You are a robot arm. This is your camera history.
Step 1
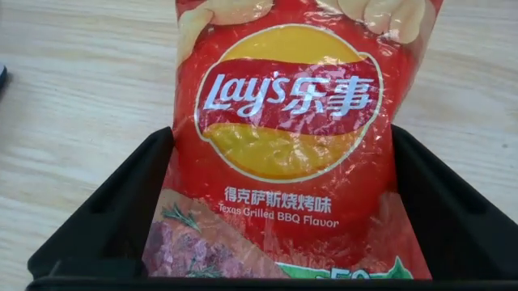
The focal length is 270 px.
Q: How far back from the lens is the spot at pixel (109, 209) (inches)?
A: 3 in
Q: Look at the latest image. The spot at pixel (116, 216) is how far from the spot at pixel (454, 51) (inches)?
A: 9 in
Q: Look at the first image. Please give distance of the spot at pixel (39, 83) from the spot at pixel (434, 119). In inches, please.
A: 13 in
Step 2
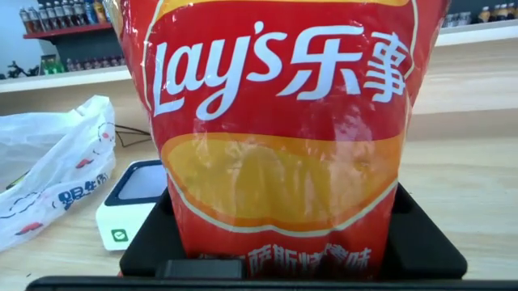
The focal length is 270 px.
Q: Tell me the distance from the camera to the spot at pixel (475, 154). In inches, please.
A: 15 in
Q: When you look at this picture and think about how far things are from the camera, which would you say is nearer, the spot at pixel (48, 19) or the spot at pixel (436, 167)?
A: the spot at pixel (436, 167)
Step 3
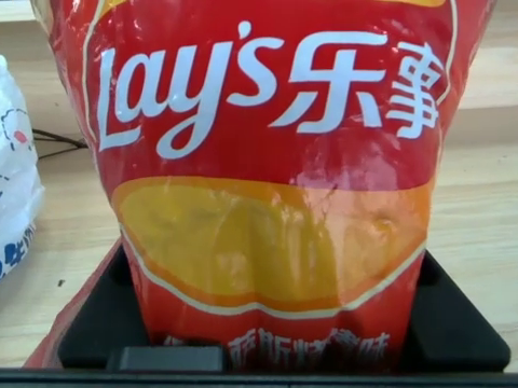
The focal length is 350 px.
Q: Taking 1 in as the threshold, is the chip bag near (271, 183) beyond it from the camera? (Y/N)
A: Y
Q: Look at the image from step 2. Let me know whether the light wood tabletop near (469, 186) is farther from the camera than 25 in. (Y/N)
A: N
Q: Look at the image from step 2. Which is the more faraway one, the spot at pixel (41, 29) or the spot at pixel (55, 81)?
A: the spot at pixel (41, 29)
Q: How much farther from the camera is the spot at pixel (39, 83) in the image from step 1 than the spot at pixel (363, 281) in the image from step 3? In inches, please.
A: 6 in
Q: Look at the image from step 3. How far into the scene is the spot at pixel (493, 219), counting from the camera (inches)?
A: 12 in
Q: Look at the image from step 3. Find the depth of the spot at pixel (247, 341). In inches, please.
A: 3 in
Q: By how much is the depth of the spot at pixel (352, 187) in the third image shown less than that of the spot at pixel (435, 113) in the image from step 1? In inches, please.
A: 5 in
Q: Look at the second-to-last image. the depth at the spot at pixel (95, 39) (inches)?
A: 73 in
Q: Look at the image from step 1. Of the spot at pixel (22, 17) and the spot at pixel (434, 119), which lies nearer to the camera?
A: the spot at pixel (434, 119)
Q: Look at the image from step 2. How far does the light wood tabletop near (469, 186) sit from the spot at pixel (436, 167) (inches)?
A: 2 in
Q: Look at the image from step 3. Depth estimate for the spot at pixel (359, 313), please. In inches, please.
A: 3 in
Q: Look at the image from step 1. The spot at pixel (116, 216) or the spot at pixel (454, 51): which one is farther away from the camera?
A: the spot at pixel (454, 51)
